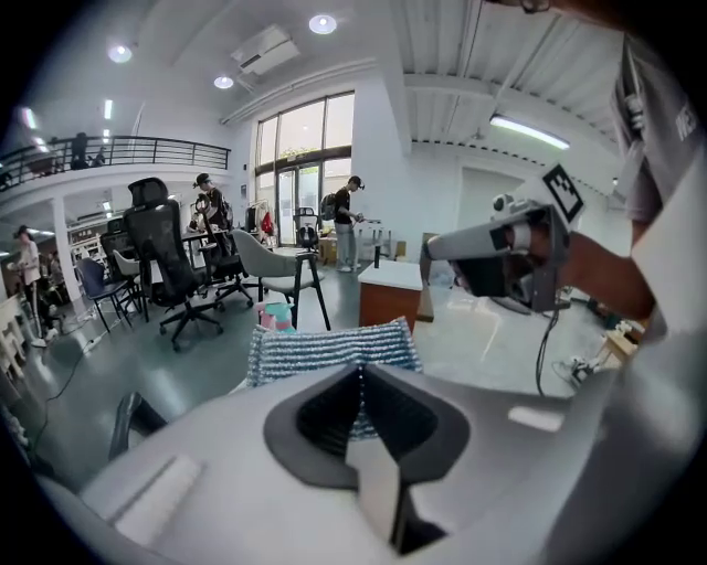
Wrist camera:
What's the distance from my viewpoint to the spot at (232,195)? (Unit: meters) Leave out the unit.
4.429
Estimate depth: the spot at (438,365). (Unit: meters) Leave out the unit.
1.315
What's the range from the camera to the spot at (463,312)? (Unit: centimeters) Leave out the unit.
218.9
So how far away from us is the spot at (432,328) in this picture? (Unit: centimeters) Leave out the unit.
184.6
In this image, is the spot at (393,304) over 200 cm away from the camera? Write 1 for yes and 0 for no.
0
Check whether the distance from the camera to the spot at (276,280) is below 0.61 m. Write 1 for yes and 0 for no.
0
